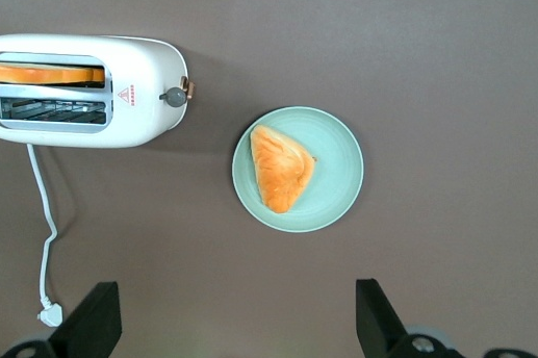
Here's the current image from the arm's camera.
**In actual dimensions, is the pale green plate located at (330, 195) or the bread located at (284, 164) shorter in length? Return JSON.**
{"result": "bread"}

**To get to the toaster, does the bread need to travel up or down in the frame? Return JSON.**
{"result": "up"}

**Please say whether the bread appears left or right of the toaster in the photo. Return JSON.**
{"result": "right"}

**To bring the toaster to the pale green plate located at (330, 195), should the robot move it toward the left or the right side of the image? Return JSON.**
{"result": "right"}

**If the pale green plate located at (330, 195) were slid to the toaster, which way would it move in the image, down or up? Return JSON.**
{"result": "up"}

